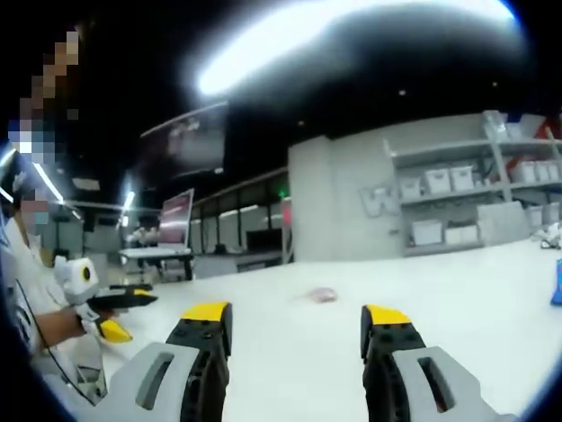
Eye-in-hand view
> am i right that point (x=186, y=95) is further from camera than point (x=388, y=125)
no
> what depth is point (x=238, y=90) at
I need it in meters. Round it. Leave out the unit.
2.2
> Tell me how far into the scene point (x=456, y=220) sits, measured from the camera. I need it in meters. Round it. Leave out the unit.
1.8
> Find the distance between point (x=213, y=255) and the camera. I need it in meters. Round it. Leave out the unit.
2.5
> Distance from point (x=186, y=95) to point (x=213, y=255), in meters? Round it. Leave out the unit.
2.3
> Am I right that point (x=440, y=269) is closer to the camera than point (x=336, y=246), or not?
yes
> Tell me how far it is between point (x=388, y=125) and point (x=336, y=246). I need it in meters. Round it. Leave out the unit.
2.2
